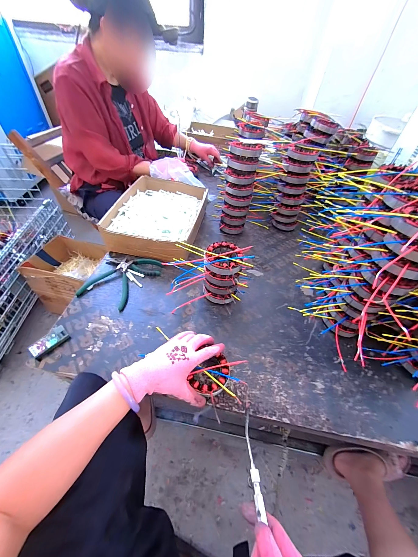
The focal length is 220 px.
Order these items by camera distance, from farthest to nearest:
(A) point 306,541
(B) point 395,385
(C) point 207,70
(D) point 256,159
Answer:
(C) point 207,70, (A) point 306,541, (D) point 256,159, (B) point 395,385

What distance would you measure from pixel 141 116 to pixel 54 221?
2.257 ft

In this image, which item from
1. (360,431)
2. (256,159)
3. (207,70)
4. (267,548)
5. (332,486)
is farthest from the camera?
(207,70)

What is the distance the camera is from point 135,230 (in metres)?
0.59

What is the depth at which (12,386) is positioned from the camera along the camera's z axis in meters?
0.90

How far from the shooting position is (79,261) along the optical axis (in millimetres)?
1046

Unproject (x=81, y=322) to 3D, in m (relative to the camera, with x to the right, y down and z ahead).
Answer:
(-0.284, 0.098, 0.483)

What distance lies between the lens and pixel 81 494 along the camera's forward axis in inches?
11.22

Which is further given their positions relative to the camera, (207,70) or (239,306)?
(207,70)

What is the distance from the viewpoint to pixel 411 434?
0.39 meters

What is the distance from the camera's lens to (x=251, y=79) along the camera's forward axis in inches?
62.26

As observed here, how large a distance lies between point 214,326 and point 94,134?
74.1 cm

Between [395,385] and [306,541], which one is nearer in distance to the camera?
[395,385]

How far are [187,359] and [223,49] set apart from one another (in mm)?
1993

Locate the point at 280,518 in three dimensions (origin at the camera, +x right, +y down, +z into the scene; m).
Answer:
(0.223, 0.752, 0.682)

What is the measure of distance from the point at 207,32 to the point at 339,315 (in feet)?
6.23

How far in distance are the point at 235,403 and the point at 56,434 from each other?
0.906 ft

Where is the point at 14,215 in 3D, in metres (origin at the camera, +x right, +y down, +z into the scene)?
(-1.069, -0.348, 1.195)

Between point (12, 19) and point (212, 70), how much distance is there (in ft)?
4.14

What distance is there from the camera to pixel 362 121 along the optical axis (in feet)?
3.89

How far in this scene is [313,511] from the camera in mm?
697

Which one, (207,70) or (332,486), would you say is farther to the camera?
(207,70)

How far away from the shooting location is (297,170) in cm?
63.3
